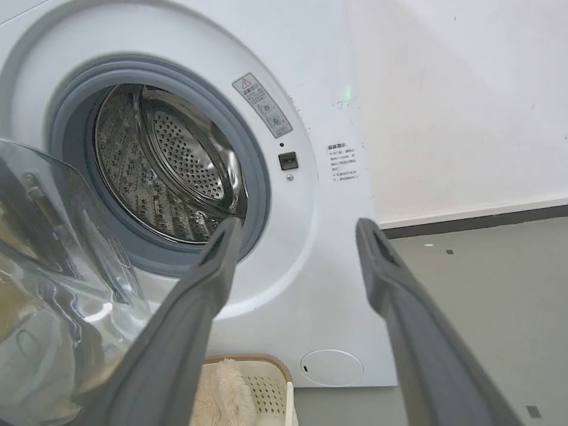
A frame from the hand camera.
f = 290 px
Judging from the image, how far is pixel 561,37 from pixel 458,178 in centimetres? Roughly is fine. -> ~40 centimeters.
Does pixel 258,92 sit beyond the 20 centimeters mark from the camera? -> Yes.
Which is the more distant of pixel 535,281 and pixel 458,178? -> Pixel 458,178.
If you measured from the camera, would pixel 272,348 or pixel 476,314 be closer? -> Pixel 272,348.
